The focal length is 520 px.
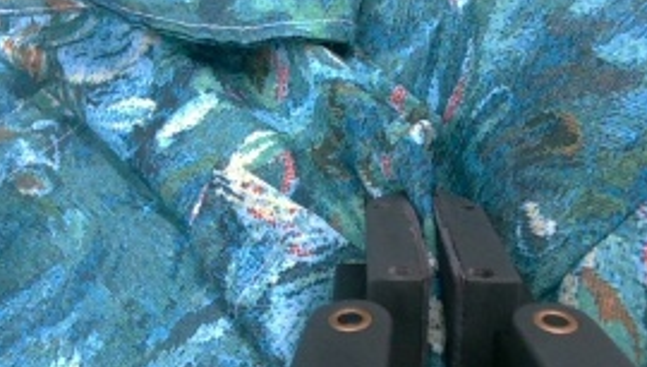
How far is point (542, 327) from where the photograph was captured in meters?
0.064

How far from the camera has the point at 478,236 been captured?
8.5 centimetres

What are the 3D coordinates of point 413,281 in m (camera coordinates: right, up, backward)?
(0.013, -0.014, -0.075)

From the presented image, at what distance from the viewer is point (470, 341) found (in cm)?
7.3

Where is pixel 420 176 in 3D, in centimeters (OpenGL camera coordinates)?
(2.0, 0.1, -10.3)

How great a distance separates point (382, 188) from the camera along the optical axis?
0.108 meters

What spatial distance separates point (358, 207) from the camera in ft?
0.367

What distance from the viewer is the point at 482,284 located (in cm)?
7.3

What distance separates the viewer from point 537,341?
0.201 ft

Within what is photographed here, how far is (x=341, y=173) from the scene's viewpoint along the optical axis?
11.7 cm

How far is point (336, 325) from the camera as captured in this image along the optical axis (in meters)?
0.070
